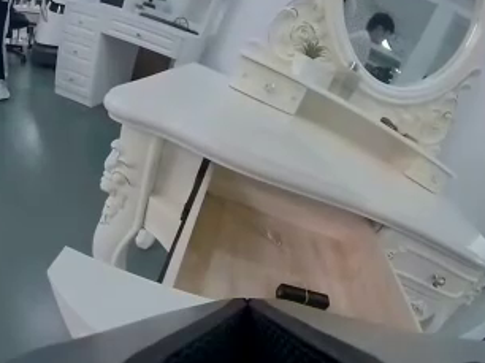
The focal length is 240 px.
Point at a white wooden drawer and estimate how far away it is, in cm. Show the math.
Pixel: (257, 80)
Edges: (239, 73), (300, 100)
Size in pixels = √((300 - 239)² + (100 - 73)²) = 67 px
Actual size ≈ 15.7 cm
Distance = focal length × actual size / size in pixels = 240 × 15.7 / 67 = 56.2 cm
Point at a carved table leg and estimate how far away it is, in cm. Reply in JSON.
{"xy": [130, 168], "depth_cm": 33.9}
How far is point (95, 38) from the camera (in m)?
1.38
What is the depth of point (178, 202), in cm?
38.2
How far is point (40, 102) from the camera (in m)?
1.44
